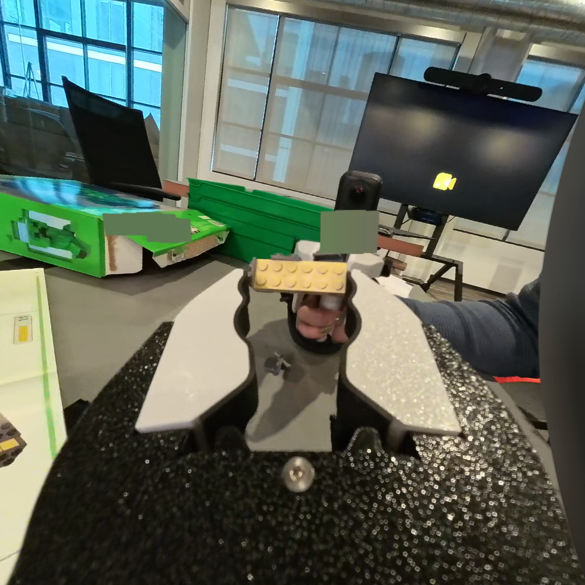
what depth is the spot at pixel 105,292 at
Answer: 12.1 inches.
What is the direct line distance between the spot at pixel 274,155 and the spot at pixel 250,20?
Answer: 64.8 inches.
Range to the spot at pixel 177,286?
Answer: 14.3 inches.
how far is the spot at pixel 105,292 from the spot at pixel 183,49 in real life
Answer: 180.5 inches.
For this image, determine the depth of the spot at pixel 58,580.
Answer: 1.5 inches.
